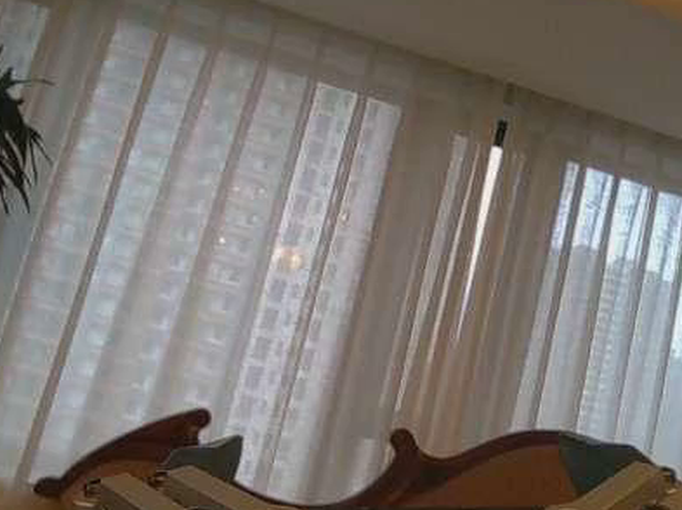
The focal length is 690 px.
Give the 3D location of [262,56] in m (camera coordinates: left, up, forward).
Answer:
(0.289, 0.743, 2.612)

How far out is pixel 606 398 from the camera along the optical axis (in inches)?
101.66

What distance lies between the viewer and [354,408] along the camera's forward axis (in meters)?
2.436

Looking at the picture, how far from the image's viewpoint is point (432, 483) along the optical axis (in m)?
1.840

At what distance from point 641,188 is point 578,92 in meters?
0.590

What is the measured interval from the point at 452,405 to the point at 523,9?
1.367m

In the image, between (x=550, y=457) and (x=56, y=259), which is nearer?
(x=550, y=457)

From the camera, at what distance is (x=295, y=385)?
7.942 feet

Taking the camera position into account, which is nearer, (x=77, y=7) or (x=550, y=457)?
(x=550, y=457)

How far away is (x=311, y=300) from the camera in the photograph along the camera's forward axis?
248.0 centimetres

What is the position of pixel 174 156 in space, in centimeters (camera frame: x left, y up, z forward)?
(59.6, 35.1, 250.5)

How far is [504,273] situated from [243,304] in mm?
997

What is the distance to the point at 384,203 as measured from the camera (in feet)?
8.476

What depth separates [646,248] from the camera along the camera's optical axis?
2.717m

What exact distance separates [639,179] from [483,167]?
672 millimetres

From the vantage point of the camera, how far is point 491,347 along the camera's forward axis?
8.397 ft

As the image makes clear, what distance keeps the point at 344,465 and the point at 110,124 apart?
1479 mm

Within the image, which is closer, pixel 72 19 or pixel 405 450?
pixel 405 450

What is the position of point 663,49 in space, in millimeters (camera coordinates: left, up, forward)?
(-957, 609, 2009)

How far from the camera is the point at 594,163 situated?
2.753 meters

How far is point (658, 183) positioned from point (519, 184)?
0.605 m
